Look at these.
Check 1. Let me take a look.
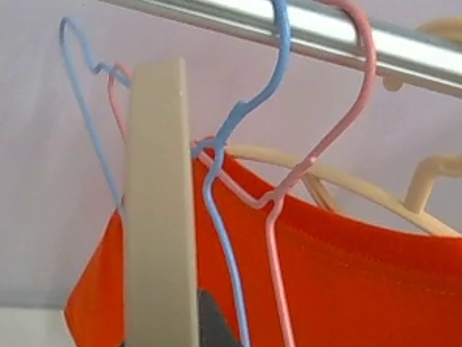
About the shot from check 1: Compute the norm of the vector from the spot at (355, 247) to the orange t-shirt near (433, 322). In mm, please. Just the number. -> 52
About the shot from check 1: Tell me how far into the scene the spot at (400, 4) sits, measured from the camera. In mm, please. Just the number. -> 532
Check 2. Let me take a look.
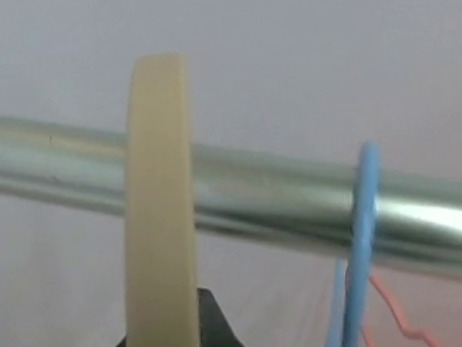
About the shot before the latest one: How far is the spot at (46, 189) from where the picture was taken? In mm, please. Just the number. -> 592
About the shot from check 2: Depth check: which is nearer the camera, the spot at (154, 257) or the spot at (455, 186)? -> spot at (154, 257)
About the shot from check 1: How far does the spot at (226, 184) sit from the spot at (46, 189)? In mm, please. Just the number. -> 293
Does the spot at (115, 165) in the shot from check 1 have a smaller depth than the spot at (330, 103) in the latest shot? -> nope
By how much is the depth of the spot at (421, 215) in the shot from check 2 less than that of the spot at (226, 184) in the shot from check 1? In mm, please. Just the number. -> 241
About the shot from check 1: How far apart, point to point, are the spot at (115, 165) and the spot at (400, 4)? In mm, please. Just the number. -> 291
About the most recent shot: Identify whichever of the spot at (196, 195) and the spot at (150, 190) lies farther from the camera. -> spot at (196, 195)
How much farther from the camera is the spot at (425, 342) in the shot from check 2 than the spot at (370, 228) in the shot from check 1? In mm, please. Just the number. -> 153
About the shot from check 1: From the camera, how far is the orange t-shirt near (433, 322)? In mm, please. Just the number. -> 285
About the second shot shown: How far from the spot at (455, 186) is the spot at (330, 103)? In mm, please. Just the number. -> 249
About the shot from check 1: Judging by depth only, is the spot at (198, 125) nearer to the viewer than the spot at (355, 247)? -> nope
